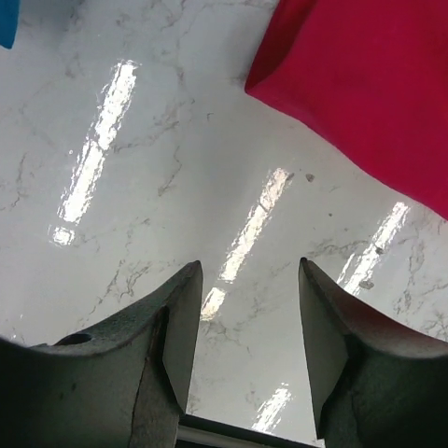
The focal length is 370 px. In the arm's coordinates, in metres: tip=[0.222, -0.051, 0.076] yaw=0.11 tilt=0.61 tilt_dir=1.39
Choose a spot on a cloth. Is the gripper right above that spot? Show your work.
Cloth: pixel (427, 89)
Where the gripper would land: (227, 224)
Error right in the image ≈ 0.111 m
Error up in the image ≈ 0.074 m
Image right, in the arm's axes = (cos(yaw), sin(yaw)) = (cos(0.11), sin(0.11)) = (0.994, 0.110)
Image up, in the arm's axes = (-sin(yaw), cos(yaw)) = (-0.110, 0.994)
Move = error right × image right + error up × image up = 0.111 × (0.994, 0.110) + 0.074 × (-0.110, 0.994) = (0.102, 0.086) m
Target = tip + move = (0.222, -0.051) + (0.102, 0.086) = (0.324, 0.035) m
Distance to move = √(0.102² + 0.086²) = 0.133 m
Lined up (within 0.02 m)? 0.133 ≥ 0.02, so no
